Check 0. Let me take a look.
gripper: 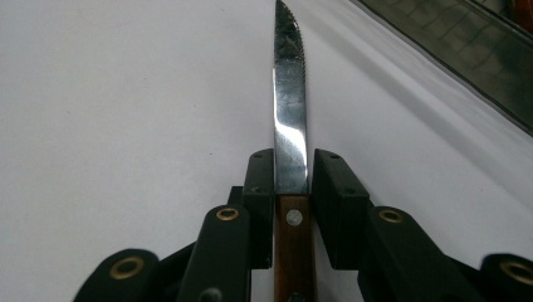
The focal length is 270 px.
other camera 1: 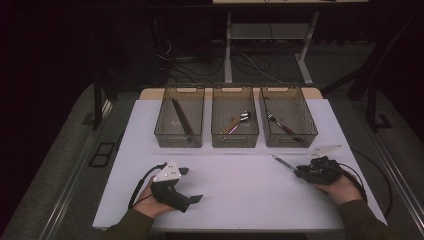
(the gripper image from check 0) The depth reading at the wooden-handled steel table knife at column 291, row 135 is 10.3 cm.
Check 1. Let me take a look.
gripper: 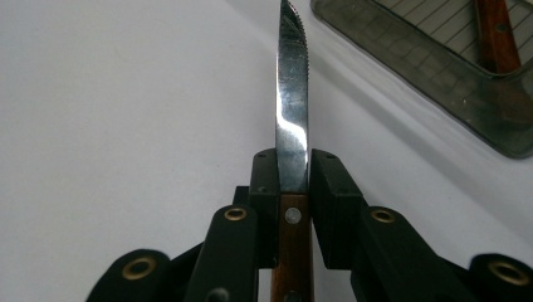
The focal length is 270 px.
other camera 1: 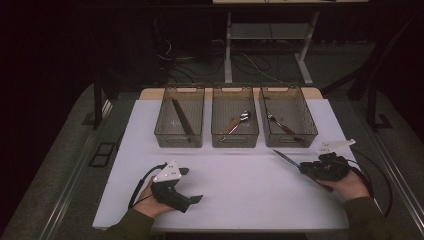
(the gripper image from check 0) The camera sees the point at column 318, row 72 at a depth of 13.1 cm.
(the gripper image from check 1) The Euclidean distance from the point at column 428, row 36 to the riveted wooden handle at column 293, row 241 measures 11.4 cm.
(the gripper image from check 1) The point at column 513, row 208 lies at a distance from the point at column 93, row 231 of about 19.9 cm.
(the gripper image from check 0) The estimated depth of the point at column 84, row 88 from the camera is 12.8 cm.
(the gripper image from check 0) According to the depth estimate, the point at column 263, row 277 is 8.1 cm from the camera.
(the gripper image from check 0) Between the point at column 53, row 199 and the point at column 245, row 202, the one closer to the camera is the point at column 245, row 202.
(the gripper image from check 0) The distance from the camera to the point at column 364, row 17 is 14.3 cm.
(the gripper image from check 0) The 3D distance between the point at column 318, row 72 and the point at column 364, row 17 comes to 4.4 cm.
